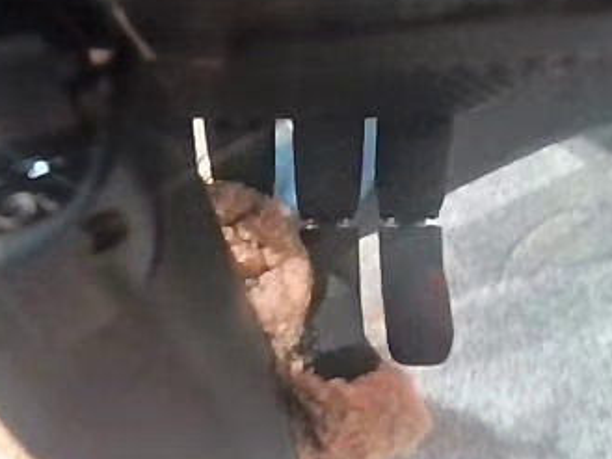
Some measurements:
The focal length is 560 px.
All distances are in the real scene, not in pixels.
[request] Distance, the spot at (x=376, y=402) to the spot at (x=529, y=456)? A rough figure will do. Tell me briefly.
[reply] 41 centimetres or so.
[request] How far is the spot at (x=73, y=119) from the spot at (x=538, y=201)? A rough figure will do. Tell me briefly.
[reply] Estimated: 57 centimetres.
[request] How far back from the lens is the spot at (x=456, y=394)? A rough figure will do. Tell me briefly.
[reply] About 51 centimetres from the camera.
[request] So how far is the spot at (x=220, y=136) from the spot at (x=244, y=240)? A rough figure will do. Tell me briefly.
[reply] It comes to 2 centimetres.
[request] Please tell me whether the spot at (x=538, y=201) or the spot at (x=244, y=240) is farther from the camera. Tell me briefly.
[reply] The spot at (x=538, y=201), I'd say.
